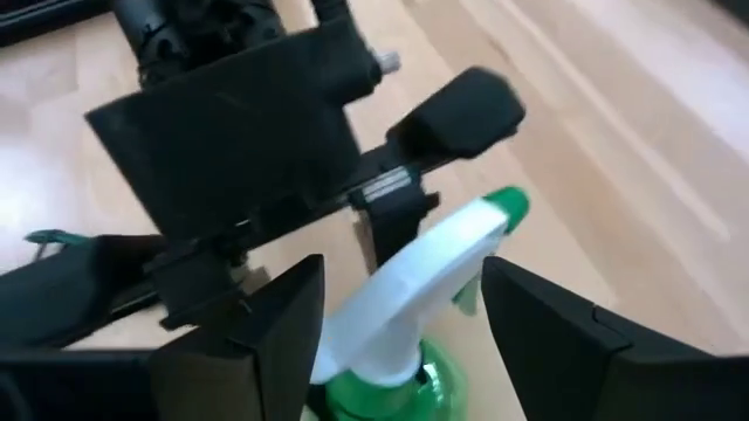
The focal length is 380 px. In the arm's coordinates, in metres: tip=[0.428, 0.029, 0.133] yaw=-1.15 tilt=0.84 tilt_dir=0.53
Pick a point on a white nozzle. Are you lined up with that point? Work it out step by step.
White nozzle: at (404, 292)
Where the gripper would land, going straight down: (409, 273)
Error right in the image ≈ -0.001 m
Error up in the image ≈ -0.007 m
Image right, in the arm's axes = (cos(yaw), sin(yaw)) = (cos(-1.15), sin(-1.15)) = (0.408, -0.913)
Image up, in the arm's axes = (-sin(yaw), cos(yaw)) = (0.913, 0.408)
Move = error right * image right + error up * image up = -0.001 * (0.408, -0.913) + (-0.007) * (0.913, 0.408) = (-0.007, -0.002) m
Target = tip + move = (0.428, 0.029) + (-0.007, -0.002) = (0.421, 0.027) m
Distance to move = sqrt((-0.007)^2 + (-0.002)^2) = 0.007 m
Lined up (within 0.02 m)? 0.007 < 0.02, so yes
